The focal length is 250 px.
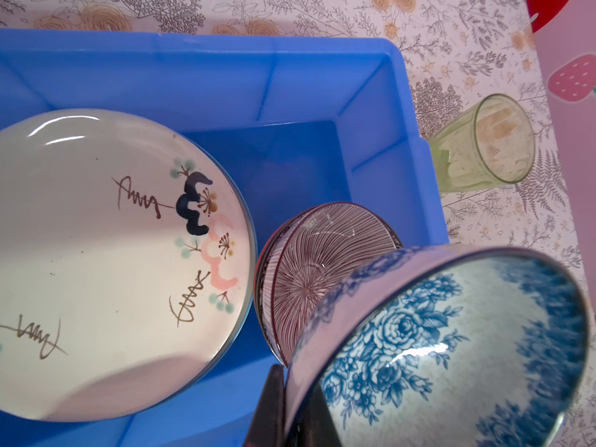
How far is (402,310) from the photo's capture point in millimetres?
125

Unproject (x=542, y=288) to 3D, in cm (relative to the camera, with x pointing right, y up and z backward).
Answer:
(8.6, -2.2, -8.9)

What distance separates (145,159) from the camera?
19.1 cm

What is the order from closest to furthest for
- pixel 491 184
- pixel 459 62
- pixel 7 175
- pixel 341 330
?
pixel 341 330, pixel 7 175, pixel 491 184, pixel 459 62

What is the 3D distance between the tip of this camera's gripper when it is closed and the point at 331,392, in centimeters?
3.8

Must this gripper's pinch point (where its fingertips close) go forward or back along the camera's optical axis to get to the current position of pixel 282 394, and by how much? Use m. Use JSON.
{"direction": "back", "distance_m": 0.020}

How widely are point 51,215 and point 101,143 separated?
0.193ft

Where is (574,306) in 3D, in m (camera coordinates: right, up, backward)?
(0.093, -0.026, -0.085)

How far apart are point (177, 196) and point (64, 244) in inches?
3.23

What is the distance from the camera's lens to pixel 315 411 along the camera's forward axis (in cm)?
6.3

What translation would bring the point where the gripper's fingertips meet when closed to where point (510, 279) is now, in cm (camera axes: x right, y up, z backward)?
(8.3, 3.5, -0.3)

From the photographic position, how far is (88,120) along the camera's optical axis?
174 millimetres

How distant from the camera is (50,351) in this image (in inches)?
6.52

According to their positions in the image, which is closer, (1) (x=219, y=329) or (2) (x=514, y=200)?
(1) (x=219, y=329)

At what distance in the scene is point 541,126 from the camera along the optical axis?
0.419 meters

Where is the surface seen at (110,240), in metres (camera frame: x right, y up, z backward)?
(-0.141, -0.012, -0.185)

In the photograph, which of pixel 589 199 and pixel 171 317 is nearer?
pixel 171 317

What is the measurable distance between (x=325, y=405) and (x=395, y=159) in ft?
0.646

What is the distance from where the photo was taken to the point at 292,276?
0.160 metres

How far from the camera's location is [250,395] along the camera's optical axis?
0.752ft

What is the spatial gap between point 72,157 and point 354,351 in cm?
22.3

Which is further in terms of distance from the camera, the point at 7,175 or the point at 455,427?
the point at 7,175

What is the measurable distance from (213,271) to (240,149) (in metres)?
0.119

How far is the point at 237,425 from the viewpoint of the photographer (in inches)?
8.86

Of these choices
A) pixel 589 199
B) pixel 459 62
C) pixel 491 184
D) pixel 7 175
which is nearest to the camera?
pixel 7 175

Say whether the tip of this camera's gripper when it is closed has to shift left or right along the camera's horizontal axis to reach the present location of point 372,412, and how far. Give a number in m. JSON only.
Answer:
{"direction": "right", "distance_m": 0.041}

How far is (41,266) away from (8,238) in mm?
26
